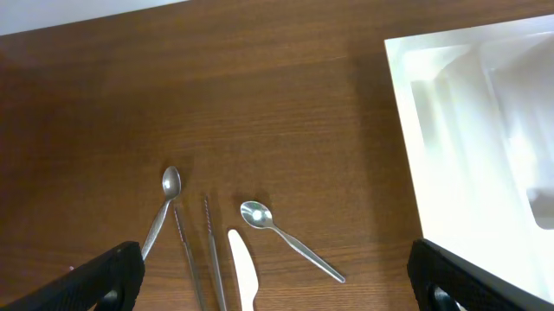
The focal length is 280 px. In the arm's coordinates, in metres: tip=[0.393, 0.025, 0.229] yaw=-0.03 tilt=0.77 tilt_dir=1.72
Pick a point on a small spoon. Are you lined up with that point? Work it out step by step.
Small spoon: at (297, 245)
Going straight down, the gripper lands at: (312, 246)
Gap right in the image: about -0.018 m
Gap up in the image: about 0.001 m
Image right, in the arm's axes = (cos(yaw), sin(yaw)) = (cos(-0.03), sin(-0.03)) = (1.000, -0.030)
Image up, in the arm's axes = (-sin(yaw), cos(yaw)) = (0.030, 1.000)
Move = gap right * image right + gap up * image up = -0.018 * (1.000, -0.030) + 0.001 * (0.030, 1.000) = (-0.018, 0.002) m
New position = tip + move = (0.393, 0.025) + (-0.018, 0.002) = (0.375, 0.027) m
Length of the move = sqrt((-0.018)^2 + 0.002^2) = 0.018 m
Lined up (within 0.02 m)? 0.018 < 0.02, so yes
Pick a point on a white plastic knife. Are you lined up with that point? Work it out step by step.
White plastic knife: at (244, 276)
Going straight down, the gripper lands at: (312, 246)
Gap right in the image: about -0.079 m
Gap up in the image: about -0.033 m
Image right, in the arm's axes = (cos(yaw), sin(yaw)) = (cos(-0.03), sin(-0.03)) = (1.000, -0.030)
Image up, in the arm's axes = (-sin(yaw), cos(yaw)) = (0.030, 1.000)
Move = gap right * image right + gap up * image up = -0.079 * (1.000, -0.030) + (-0.033) * (0.030, 1.000) = (-0.080, -0.031) m
New position = tip + move = (0.393, 0.025) + (-0.080, -0.031) = (0.313, -0.006) m
Length of the move = sqrt((-0.080)^2 + (-0.031)^2) = 0.086 m
Lined up (within 0.02 m)? 0.086 >= 0.02, so no
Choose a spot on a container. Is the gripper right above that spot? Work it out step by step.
Container: at (450, 130)
Going straight down, the gripper lands at: (312, 246)
Gap right in the image: about 0.164 m
Gap up in the image: about 0.131 m
Image right, in the arm's axes = (cos(yaw), sin(yaw)) = (cos(-0.03), sin(-0.03)) = (1.000, -0.030)
Image up, in the arm's axes = (-sin(yaw), cos(yaw)) = (0.030, 1.000)
Move = gap right * image right + gap up * image up = 0.164 * (1.000, -0.030) + 0.131 * (0.030, 1.000) = (0.168, 0.126) m
New position = tip + move = (0.393, 0.025) + (0.168, 0.126) = (0.561, 0.151) m
Length of the move = sqrt(0.168^2 + 0.126^2) = 0.210 m
Lined up (within 0.02 m)? 0.210 >= 0.02, so no
